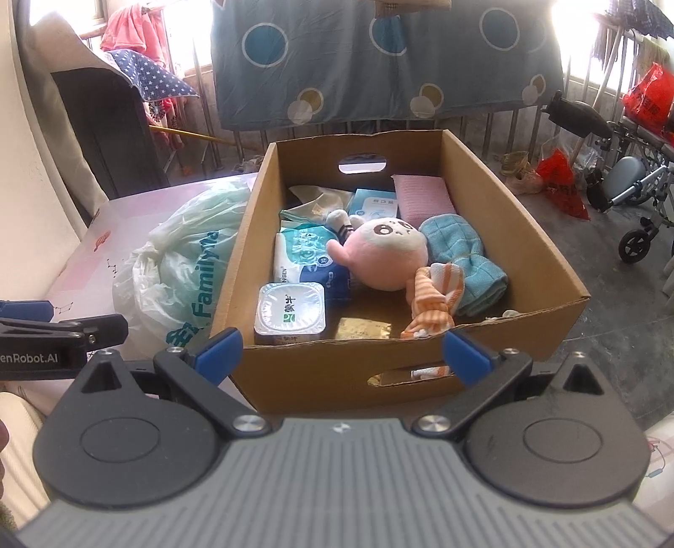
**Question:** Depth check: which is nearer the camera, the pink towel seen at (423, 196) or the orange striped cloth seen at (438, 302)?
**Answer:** orange striped cloth

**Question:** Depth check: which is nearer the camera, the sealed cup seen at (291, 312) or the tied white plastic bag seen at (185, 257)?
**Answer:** sealed cup

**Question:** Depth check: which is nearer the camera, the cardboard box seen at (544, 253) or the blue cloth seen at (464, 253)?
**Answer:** cardboard box

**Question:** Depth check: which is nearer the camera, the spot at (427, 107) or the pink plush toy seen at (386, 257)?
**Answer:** pink plush toy seen at (386, 257)

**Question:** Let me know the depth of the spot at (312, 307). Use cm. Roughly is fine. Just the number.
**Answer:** 28

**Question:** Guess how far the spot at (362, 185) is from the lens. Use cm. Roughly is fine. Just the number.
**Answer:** 52

